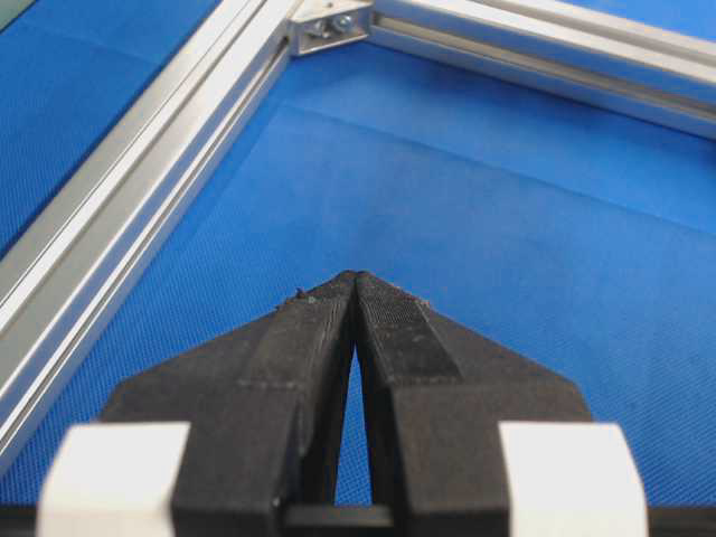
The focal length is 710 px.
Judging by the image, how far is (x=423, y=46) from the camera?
1.079ft

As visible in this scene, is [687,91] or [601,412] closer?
[601,412]

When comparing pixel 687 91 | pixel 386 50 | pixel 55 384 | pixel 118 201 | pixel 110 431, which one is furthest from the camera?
pixel 386 50

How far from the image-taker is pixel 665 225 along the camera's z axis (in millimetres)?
282

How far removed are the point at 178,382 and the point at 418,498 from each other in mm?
30

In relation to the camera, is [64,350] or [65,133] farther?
[65,133]

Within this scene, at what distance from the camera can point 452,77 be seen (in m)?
0.330

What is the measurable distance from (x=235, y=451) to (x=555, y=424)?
31 millimetres

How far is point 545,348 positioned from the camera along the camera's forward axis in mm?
246

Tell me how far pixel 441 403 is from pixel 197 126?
214 mm

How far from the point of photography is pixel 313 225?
10.76 inches

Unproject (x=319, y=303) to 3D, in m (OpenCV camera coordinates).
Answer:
(-0.004, 0.007, 0.121)

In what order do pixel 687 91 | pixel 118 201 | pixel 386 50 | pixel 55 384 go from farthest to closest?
pixel 386 50, pixel 687 91, pixel 118 201, pixel 55 384

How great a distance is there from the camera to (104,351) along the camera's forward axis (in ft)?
0.776

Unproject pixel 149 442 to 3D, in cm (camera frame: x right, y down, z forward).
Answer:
(-1.9, 1.7, 6.8)

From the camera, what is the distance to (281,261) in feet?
0.861

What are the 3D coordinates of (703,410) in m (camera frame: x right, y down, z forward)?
(0.118, 0.049, 0.235)

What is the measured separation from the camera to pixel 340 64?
0.332m

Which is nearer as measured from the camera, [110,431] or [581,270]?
[110,431]

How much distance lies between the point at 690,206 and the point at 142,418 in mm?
274

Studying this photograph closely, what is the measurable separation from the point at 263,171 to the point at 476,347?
20.9 centimetres

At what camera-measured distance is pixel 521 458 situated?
66 mm

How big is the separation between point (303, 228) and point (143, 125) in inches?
2.78
